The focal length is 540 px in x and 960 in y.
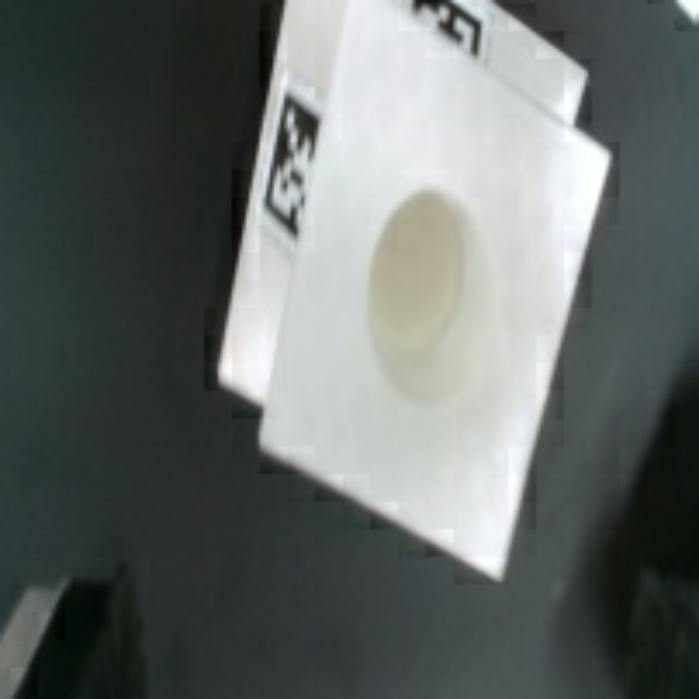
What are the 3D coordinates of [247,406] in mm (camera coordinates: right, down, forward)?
(-34, 11, 181)

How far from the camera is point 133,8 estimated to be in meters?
0.16

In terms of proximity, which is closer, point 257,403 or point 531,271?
point 531,271

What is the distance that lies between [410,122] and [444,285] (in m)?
0.03

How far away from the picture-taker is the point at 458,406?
0.11m

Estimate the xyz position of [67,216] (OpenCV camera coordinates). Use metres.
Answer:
(-0.087, -0.023, 0.169)

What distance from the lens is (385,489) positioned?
115mm

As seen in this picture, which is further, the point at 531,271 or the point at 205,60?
the point at 205,60

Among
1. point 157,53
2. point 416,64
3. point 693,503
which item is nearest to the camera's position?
point 416,64

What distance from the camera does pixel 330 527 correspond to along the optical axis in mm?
188

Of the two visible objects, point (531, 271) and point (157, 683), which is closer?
point (531, 271)

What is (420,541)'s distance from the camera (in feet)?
0.62

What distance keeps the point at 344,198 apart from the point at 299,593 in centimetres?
10.8

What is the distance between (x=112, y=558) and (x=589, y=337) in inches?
6.51

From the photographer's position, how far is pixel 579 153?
107 millimetres

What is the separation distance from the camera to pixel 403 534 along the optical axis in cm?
19.0

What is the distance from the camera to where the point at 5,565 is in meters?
0.18

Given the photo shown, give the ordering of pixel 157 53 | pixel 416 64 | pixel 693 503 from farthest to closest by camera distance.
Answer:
pixel 693 503 → pixel 157 53 → pixel 416 64

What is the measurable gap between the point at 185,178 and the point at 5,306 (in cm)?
6.2

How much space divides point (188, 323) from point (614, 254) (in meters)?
0.14

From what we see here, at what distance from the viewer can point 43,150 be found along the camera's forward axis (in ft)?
0.54

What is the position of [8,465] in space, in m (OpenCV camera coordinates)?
(-0.112, 0.021, 0.180)
